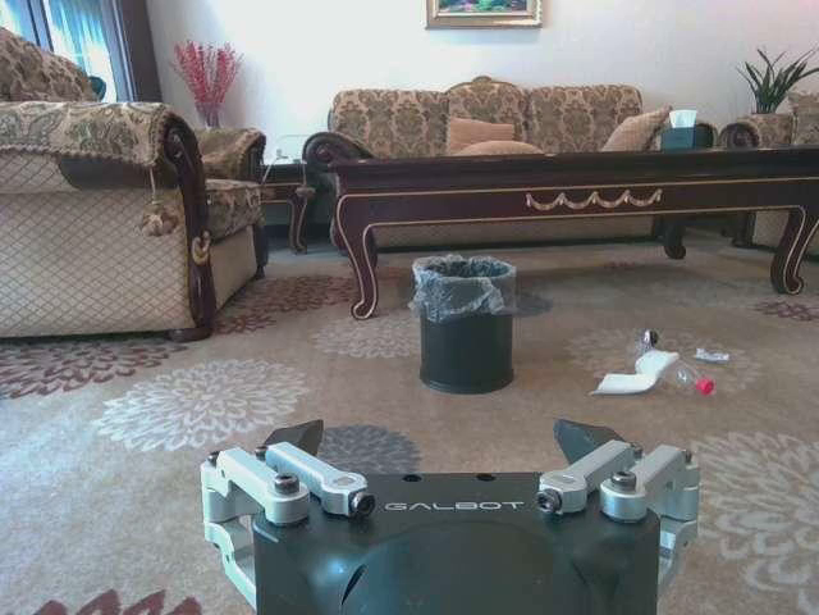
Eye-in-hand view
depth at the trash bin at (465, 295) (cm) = 107
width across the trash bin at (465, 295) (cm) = 20
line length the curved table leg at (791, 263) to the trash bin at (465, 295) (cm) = 142
